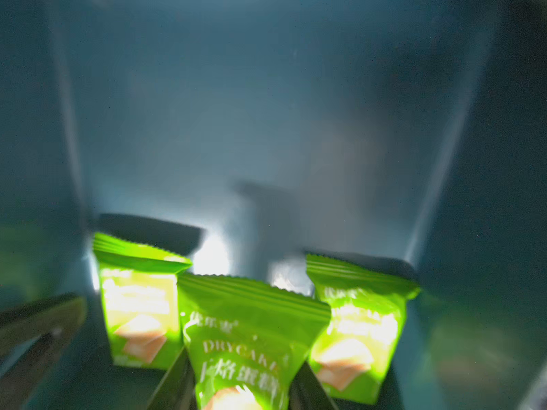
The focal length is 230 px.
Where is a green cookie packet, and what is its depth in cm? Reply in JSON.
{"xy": [139, 269], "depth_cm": 10.6}
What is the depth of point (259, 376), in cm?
6.5
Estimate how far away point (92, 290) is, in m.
0.128
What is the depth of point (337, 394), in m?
0.115
